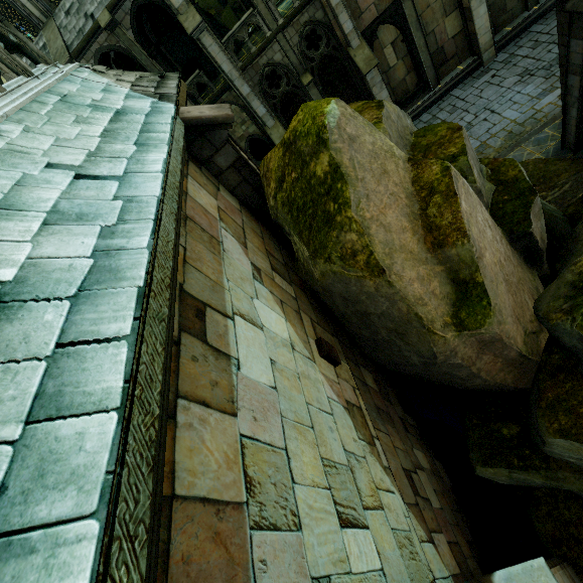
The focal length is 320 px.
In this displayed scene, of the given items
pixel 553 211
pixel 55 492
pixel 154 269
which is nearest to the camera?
pixel 55 492

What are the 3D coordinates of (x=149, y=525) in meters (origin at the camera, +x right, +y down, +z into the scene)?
(-0.60, 1.00, 1.35)

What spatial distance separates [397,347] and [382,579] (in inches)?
116

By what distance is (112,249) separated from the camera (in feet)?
7.86

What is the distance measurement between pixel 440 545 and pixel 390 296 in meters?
3.72

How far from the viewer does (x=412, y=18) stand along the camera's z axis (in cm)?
1749

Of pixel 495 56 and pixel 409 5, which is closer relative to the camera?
pixel 409 5

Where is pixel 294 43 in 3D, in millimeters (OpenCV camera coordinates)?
(183, -13082, 17439)

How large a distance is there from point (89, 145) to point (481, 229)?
17.6 ft

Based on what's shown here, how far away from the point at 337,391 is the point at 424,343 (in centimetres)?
146

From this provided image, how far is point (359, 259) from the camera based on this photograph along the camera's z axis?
452 centimetres

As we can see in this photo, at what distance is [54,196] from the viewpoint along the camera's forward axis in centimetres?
279

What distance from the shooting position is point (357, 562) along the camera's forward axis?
9.33ft

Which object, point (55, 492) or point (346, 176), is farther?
point (346, 176)

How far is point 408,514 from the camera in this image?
432 centimetres

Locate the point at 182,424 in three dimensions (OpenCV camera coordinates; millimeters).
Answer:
(-748, 921, 2209)

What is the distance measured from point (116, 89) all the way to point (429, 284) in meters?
6.05

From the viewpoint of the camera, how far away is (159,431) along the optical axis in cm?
184

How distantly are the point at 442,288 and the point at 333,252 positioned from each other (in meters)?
1.68

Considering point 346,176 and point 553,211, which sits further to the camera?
point 553,211

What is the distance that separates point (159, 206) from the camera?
3078mm

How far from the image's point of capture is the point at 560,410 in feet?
14.9

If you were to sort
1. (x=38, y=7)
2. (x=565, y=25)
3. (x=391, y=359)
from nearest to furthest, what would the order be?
(x=391, y=359) → (x=565, y=25) → (x=38, y=7)
